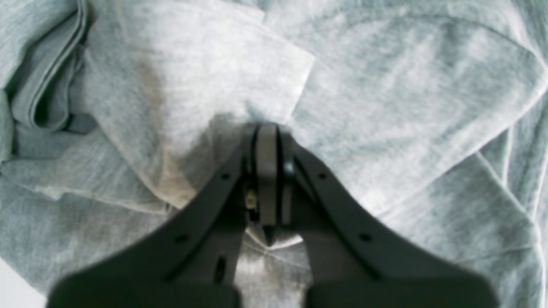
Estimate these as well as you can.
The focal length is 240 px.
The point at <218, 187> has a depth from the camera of 8.0 cm.
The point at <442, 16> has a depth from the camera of 11.0 cm.
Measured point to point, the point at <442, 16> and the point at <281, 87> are 8.3 cm apart.
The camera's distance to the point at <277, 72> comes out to 11.8 cm.
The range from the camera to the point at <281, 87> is 11.9 cm.
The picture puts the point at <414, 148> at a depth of 11.9 cm.
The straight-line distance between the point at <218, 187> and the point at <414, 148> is 10.0 cm.
